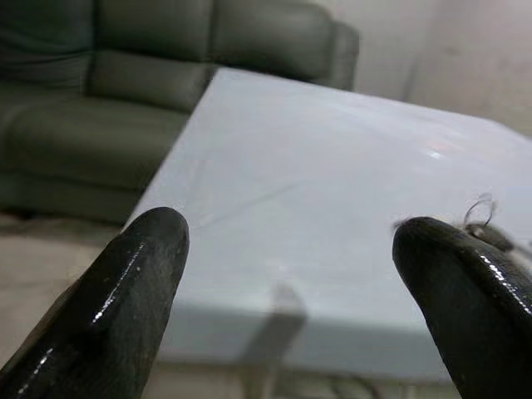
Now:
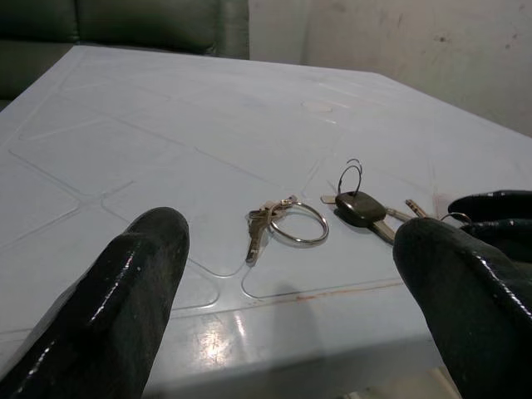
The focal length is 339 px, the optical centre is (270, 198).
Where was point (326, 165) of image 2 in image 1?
[456, 197]
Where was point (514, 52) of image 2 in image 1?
out of view
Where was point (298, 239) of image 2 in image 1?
hidden
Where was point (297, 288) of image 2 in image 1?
hidden
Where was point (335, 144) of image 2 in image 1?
[460, 181]
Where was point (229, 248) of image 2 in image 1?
hidden
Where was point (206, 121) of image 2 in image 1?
[345, 146]
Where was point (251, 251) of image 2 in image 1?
hidden
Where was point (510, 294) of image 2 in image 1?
on the gripper
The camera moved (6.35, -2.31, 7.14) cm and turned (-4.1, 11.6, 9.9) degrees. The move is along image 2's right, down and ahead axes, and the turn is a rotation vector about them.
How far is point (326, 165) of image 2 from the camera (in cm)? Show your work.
Same point in image 1: (456, 197)
Lens distortion: small
Corrected for the turn = (456, 197) rotated by (4.1, -11.6, -9.9) degrees = (371, 150)
Disparity in x = 371 - 326 = 45 px
Pixels from centre = 371 - 270 = 101 px
Depth = (focal length * move right - pixels from centre * move ahead) / disparity = (339 * 6.35 - 101 * 7.14) / 45 = (2152.65 - 721.14) / 45 = 1431.51 / 45 = 31.8 cm
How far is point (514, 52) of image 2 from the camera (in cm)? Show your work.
Same point in image 1: out of view, so can't triangulate
Depth by eye ≈ 83.0 cm
